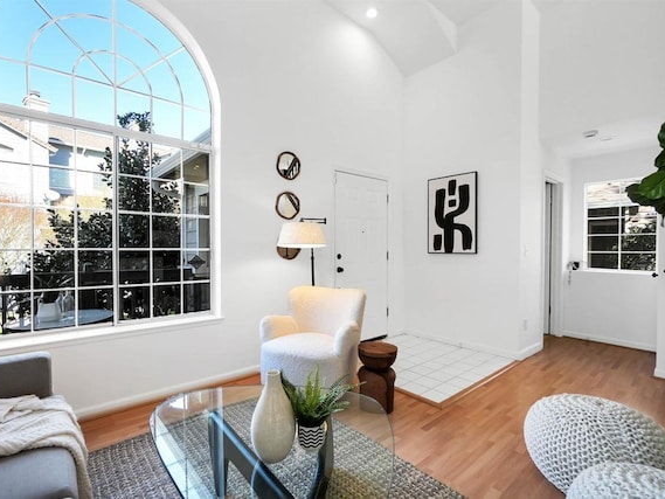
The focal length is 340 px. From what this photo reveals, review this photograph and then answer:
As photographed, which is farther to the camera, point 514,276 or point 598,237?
point 598,237

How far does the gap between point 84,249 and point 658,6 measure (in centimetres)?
522

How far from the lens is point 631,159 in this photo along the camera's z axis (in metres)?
4.01

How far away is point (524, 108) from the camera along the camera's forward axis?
3501mm

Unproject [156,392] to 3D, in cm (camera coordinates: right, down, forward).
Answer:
(-137, 111, 269)

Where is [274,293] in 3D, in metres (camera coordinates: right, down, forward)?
(-0.57, 0.43, 3.36)

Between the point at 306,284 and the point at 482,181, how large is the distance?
2245 millimetres

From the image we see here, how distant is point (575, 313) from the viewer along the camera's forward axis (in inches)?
173

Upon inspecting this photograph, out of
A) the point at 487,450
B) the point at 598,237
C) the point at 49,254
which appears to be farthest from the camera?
the point at 598,237

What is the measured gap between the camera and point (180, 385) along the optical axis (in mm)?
2800

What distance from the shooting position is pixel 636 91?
123 inches

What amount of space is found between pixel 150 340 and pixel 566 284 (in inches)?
189

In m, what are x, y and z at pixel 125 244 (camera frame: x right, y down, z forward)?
(-1.64, -0.04, 2.75)

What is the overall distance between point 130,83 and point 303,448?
2.96 meters

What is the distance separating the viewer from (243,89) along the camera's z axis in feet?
10.3

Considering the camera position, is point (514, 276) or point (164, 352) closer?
point (164, 352)

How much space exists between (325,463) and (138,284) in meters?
2.21

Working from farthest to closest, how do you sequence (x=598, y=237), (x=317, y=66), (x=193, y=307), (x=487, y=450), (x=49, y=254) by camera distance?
(x=598, y=237) > (x=317, y=66) > (x=193, y=307) > (x=49, y=254) > (x=487, y=450)

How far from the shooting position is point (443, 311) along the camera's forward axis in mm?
4166

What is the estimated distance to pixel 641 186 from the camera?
1537mm

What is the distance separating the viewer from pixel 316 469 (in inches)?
50.9

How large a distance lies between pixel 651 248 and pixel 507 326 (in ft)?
6.72

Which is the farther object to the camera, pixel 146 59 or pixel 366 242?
pixel 366 242
